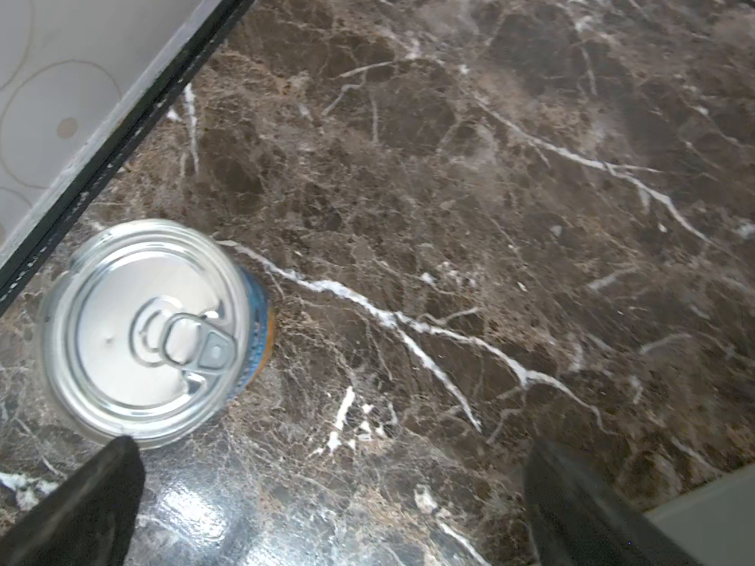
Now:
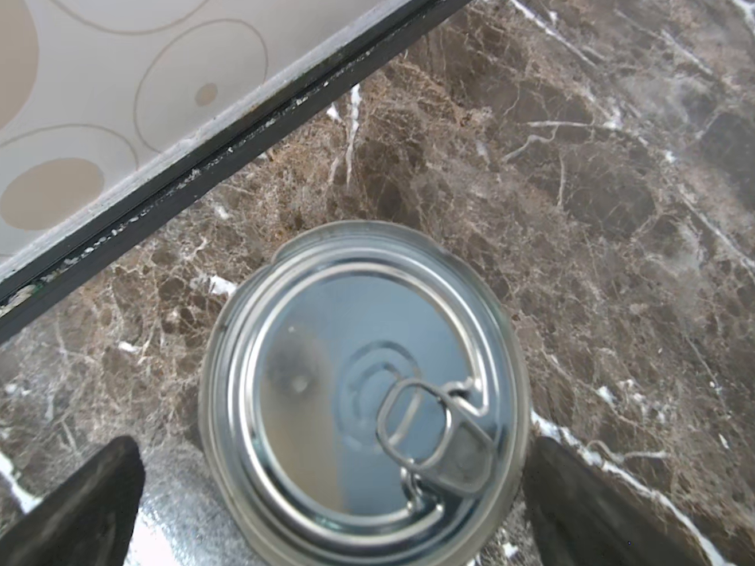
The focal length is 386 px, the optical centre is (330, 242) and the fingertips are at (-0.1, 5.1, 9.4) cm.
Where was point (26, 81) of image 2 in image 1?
out of view
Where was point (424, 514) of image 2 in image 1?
[195, 390]
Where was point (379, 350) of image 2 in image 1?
[152, 305]
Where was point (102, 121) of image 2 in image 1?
out of view
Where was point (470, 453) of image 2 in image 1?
[220, 346]
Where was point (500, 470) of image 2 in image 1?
[240, 351]
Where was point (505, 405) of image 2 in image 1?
[240, 310]
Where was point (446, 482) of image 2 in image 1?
[207, 368]
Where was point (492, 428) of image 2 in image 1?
[233, 327]
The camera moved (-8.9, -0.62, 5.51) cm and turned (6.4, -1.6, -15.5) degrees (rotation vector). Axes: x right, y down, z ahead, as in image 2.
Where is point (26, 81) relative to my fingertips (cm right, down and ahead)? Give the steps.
In image 1: out of view, so can't triangulate
Depth ~ 17.7 cm
Right of the camera ~ -14.0 cm
Down from the camera ~ -6.9 cm
From the fingertips = (right, down, depth) - fingertips = (-14.0, -6.9, 17.7) - (-0.1, 5.1, 9.4) = (-13.9, -12.0, 8.3) cm
Would the fingertips close on that exact spot? no
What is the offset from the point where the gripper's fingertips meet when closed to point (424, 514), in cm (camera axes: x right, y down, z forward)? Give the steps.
In image 1: (195, 390)
Lens distortion: small
With the camera's turn undone = (195, 390) rotated by (-6.4, 1.6, 15.5) degrees = (160, 397)
Shift in x = 160 - 424 = -264 px
Pixels from centre = 160 - 330 = -170 px
Depth = (focal length * move right - pixels from centre * move ahead) / shift = (386 * (-8.9) - (-170) * 5.51) / (-264) = (-3435.4 - (-936.7)) / (-264) = -2498.7 / (-264) = 9.5 cm
Right of the camera ~ 2.3 cm
Down from the camera ~ 6.2 cm
From the fingertips = (right, down, depth) - fingertips = (2.3, 6.2, 9.5) - (-0.1, 5.1, 9.4) = (2.4, 1.1, 0.1) cm
Would the fingertips close on that exact spot? maybe
